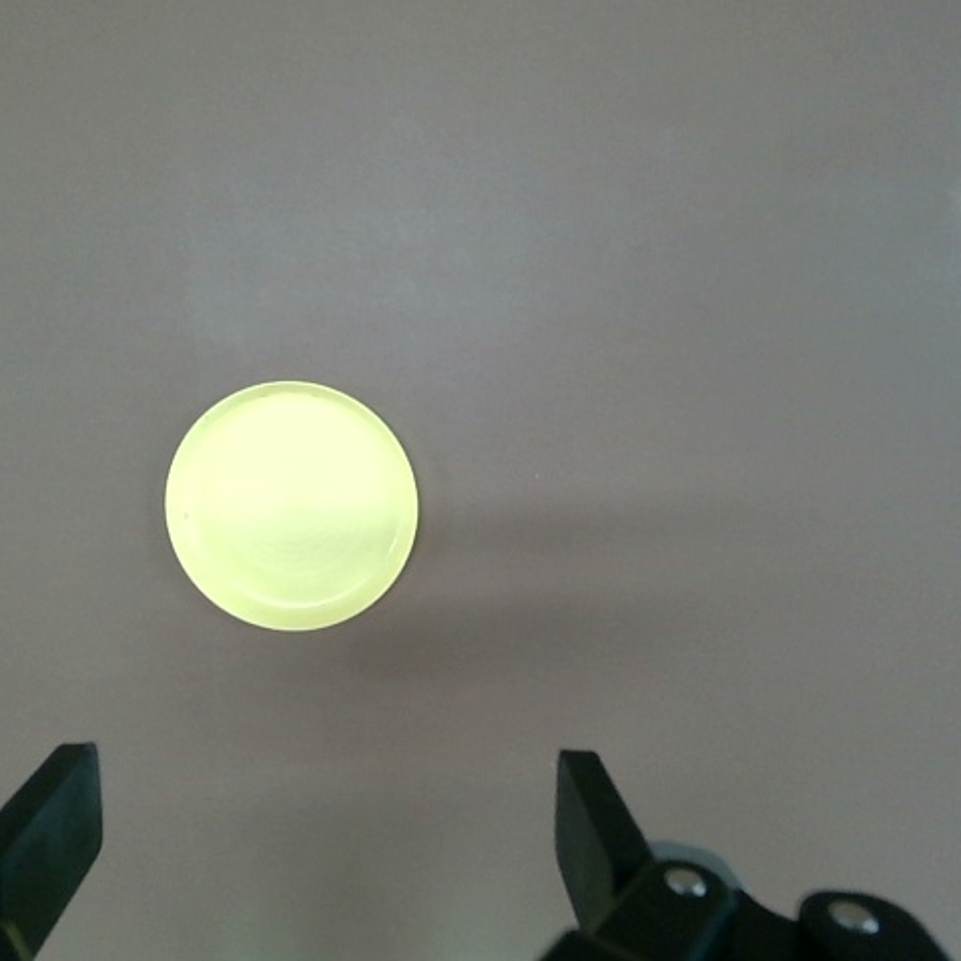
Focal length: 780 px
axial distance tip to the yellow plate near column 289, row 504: 42.0 centimetres
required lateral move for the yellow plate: left
